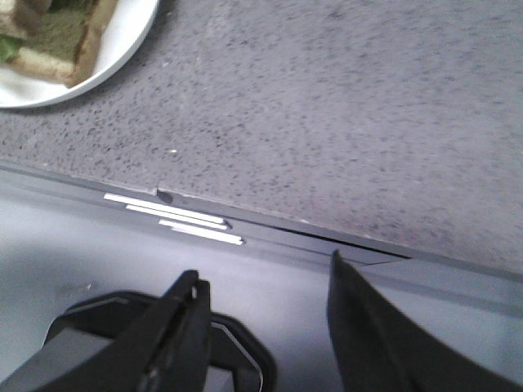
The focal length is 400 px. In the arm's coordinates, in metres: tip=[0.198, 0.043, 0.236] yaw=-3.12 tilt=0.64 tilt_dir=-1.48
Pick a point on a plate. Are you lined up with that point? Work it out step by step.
Plate: at (131, 20)
Where the gripper would land if lowered straight down: (289, 300)
Error right in the picture ≈ -0.093 m
Error up in the picture ≈ 0.182 m
Picture right, in the arm's axes = (cos(yaw), sin(yaw)) = (cos(-3.12), sin(-3.12)) = (-1.000, -0.022)
Picture up, in the arm's axes = (-sin(yaw), cos(yaw)) = (0.022, -1.000)
Move = error right * picture right + error up * picture up = -0.093 * (-1.000, -0.022) + 0.182 * (0.022, -1.000) = (0.097, -0.180) m
Goal = tip + move = (0.198, 0.043) + (0.097, -0.180) = (0.295, -0.137) m
Distance to move = sqrt(0.097^2 + (-0.180)^2) = 0.204 m
Lined up (within 0.02 m)? 0.204 >= 0.02, so no
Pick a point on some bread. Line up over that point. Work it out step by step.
Bread: at (60, 55)
Where the gripper would land if lowered straight down: (289, 300)
Error right in the picture ≈ -0.132 m
Error up in the picture ≈ 0.151 m
Picture right, in the arm's axes = (cos(yaw), sin(yaw)) = (cos(-3.12), sin(-3.12)) = (-1.000, -0.022)
Picture up, in the arm's axes = (-sin(yaw), cos(yaw)) = (0.022, -1.000)
Move = error right * picture right + error up * picture up = -0.132 * (-1.000, -0.022) + 0.151 * (0.022, -1.000) = (0.135, -0.148) m
Goal = tip + move = (0.198, 0.043) + (0.135, -0.148) = (0.333, -0.105) m
Distance to move = sqrt(0.135^2 + (-0.148)^2) = 0.200 m
Lined up already (within 0.02 m)? 0.200 >= 0.02, so no
